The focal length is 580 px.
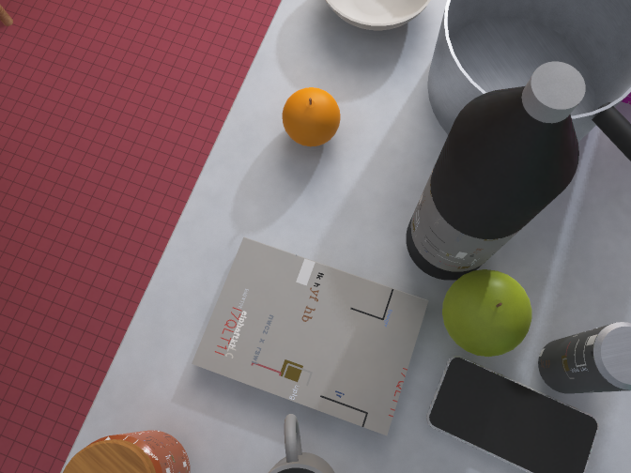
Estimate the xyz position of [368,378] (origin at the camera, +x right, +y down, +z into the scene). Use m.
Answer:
(0.052, 0.138, 0.561)

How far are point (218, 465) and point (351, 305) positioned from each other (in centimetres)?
20.0

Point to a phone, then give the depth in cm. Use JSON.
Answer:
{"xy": [511, 419], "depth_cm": 55.5}

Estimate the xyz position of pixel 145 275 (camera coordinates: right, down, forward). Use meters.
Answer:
(-0.439, 0.100, 1.508)

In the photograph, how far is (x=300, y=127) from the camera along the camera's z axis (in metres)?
0.603

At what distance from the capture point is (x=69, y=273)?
151.4 centimetres

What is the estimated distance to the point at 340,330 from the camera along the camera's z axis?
0.575 m

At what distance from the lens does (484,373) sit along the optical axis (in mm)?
568

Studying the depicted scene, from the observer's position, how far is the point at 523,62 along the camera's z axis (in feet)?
2.196

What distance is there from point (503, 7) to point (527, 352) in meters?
0.394

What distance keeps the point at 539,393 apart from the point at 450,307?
129 millimetres

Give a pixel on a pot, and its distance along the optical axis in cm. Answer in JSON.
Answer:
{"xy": [584, 43], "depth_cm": 65.8}

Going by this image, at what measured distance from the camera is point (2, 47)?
170.8 centimetres

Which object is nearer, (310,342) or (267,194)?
(310,342)

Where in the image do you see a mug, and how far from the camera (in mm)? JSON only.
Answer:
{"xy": [291, 453], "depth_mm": 466}

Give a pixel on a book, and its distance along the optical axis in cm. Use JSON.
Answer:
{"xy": [313, 335], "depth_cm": 57.4}

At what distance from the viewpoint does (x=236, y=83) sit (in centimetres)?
165.9

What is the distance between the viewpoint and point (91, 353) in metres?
1.455

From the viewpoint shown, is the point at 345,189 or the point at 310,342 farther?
the point at 345,189

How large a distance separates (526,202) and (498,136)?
0.169 feet
